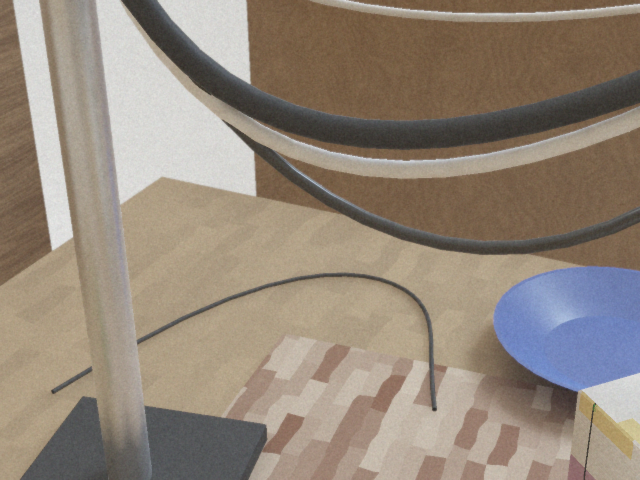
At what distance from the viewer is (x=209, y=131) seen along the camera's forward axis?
9.071 ft

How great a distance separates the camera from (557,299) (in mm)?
729

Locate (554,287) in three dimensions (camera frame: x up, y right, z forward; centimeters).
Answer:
(-3.3, 16.3, 73.3)

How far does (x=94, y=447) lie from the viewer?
594 mm

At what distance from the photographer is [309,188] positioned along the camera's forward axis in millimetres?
458

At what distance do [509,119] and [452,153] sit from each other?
0.596m

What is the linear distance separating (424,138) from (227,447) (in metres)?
0.245

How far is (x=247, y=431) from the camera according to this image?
0.604m

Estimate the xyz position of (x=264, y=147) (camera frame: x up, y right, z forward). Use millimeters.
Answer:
(40, -24, 456)

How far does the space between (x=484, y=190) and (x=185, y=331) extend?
0.397 metres

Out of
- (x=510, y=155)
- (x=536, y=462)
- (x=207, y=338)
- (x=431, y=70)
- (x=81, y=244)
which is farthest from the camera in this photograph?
(x=431, y=70)

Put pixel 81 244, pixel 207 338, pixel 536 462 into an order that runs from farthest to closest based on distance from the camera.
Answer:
pixel 207 338, pixel 536 462, pixel 81 244

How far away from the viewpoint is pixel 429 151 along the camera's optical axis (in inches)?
40.23

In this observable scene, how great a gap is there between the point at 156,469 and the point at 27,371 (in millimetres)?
154

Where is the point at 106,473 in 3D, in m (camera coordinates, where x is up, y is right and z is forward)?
(-0.127, -0.116, 0.574)

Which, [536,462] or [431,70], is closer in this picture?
[536,462]

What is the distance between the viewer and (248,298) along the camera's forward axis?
76.2 centimetres

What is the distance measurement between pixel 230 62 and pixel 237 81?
9.362 feet

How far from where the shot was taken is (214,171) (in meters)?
2.544

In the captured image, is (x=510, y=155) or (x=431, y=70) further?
(x=431, y=70)

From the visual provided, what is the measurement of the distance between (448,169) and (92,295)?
7.27 inches

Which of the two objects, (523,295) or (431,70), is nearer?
(523,295)

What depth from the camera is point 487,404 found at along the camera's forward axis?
0.647 meters
